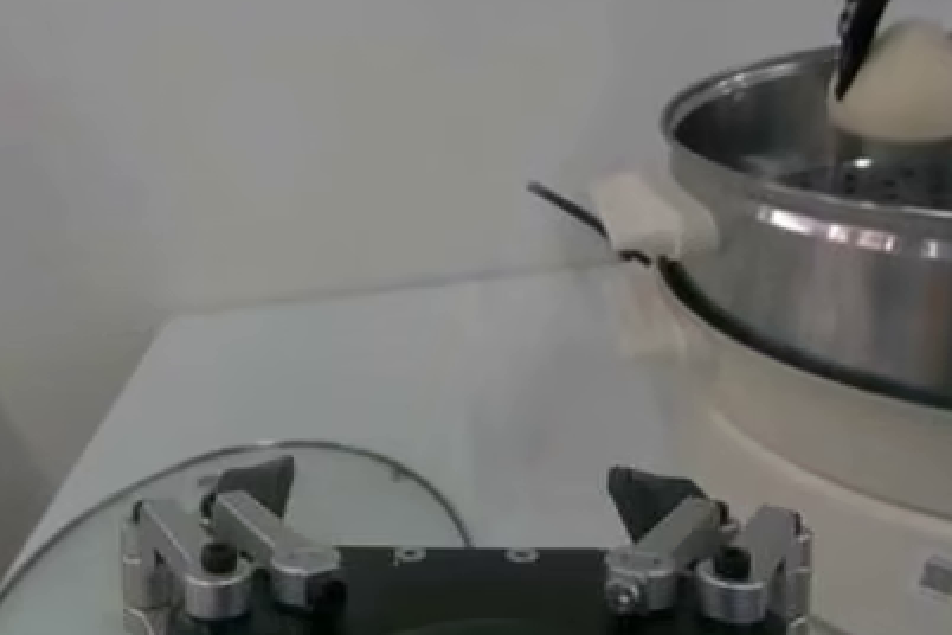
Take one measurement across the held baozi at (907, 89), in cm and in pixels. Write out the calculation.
Actual span: about 6.0 cm
Edges: (907, 22), (907, 143)
Span in pixels = 143 - 22 = 121 px
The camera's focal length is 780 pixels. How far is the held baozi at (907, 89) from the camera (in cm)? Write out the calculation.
Distance = focal length * actual span / span in pixels = 780 * 6.0 / 121 = 38.7 cm
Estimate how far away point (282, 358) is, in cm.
66.6
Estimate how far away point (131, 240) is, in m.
0.738
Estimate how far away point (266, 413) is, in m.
0.596
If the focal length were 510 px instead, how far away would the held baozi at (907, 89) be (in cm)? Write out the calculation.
Distance = focal length * actual span / span in pixels = 510 * 6.0 / 121 = 25.3 cm
